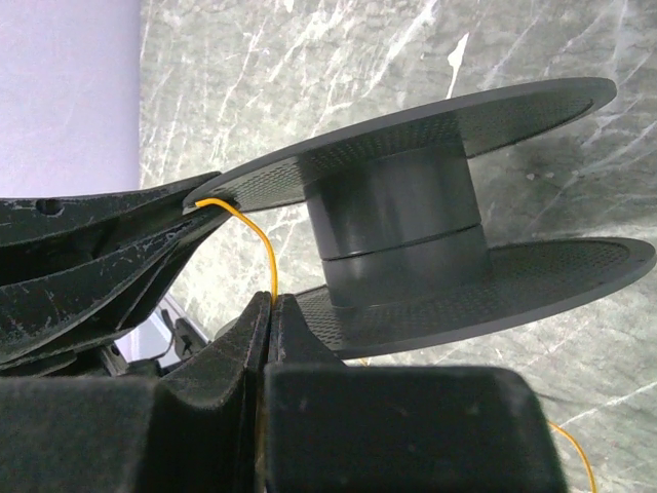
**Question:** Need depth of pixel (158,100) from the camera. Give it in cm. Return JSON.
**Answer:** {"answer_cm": 61}

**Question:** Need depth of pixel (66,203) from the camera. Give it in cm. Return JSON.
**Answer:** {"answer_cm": 16}

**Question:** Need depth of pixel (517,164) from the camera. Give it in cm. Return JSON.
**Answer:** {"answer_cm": 28}

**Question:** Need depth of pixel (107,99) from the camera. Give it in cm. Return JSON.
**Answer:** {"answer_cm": 64}

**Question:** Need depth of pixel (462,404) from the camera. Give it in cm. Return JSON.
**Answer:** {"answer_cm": 3}

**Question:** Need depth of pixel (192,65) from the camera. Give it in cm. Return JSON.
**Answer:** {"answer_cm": 53}

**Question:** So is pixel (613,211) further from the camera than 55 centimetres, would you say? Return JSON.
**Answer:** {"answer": false}

